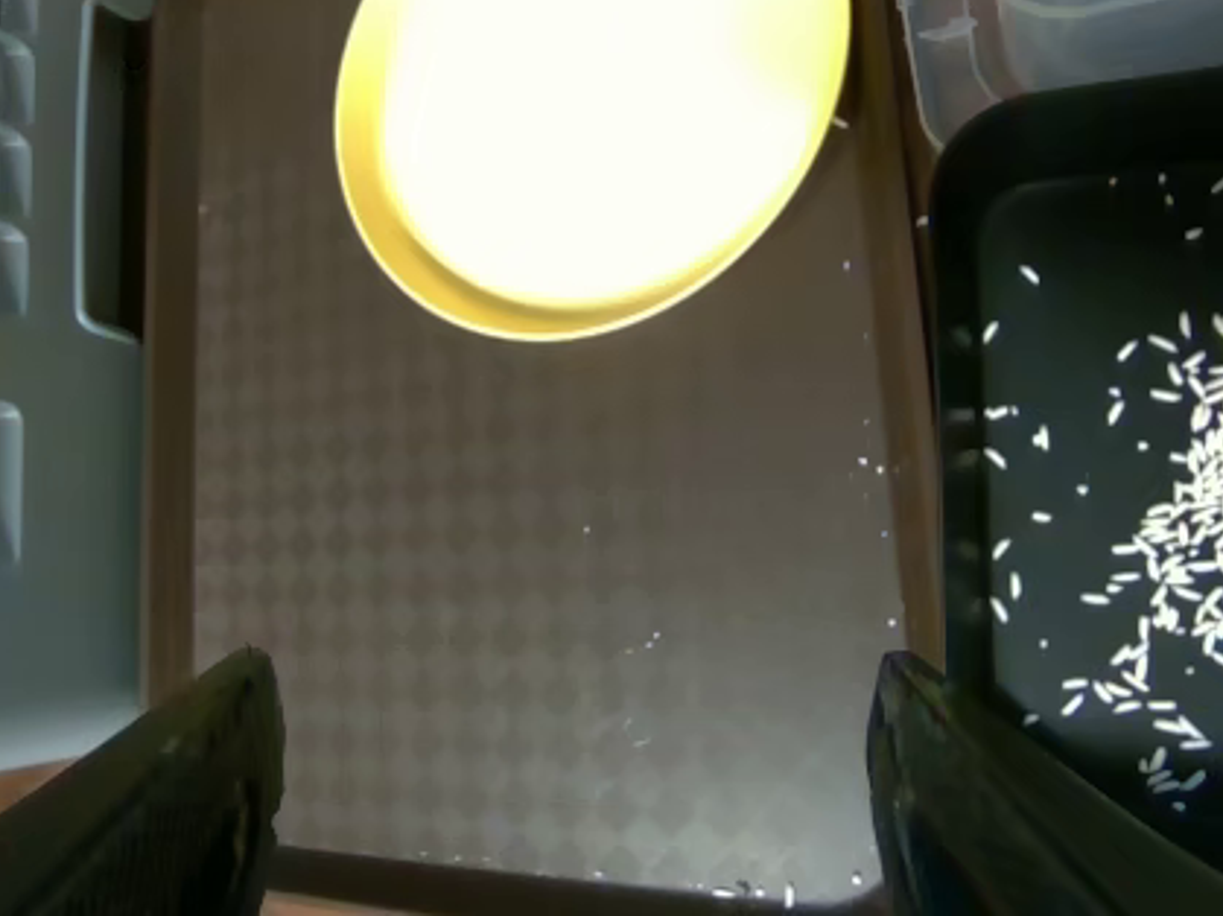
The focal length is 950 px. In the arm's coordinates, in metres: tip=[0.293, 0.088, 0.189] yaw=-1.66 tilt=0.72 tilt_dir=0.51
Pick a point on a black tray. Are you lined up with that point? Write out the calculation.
Black tray: at (1034, 211)
Where the gripper would land if lowered straight down: (871, 604)
Error right in the image ≈ 0.049 m
Error up in the image ≈ 0.109 m
Image right, in the arm's axes = (cos(yaw), sin(yaw)) = (cos(-1.66), sin(-1.66)) = (-0.089, -0.996)
Image up, in the arm's axes = (-sin(yaw), cos(yaw)) = (0.996, -0.089)
Move = error right * image right + error up * image up = 0.049 * (-0.089, -0.996) + 0.109 * (0.996, -0.089) = (0.104, -0.059) m
Target = tip + move = (0.293, 0.088) + (0.104, -0.059) = (0.397, 0.029) m
Distance to move = sqrt(0.104^2 + (-0.059)^2) = 0.120 m
Lined up (within 0.02 m)? 0.120 >= 0.02, so no
